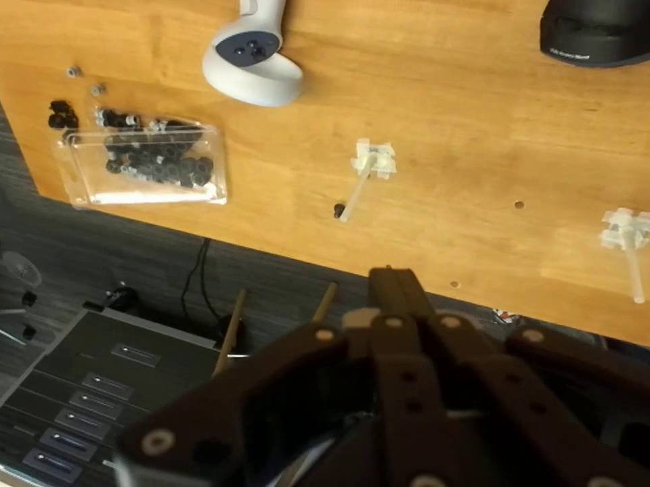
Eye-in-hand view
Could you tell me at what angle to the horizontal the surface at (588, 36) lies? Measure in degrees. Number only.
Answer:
14
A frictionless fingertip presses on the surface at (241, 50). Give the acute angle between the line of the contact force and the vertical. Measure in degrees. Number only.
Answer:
53
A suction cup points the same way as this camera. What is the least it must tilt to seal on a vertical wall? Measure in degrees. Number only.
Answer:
47
